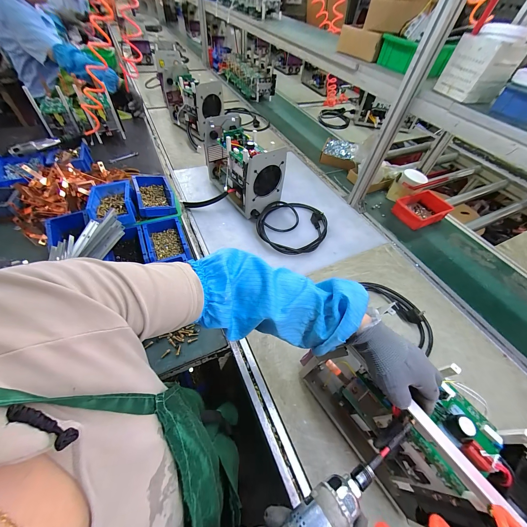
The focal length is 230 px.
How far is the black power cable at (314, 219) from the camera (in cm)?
81.3
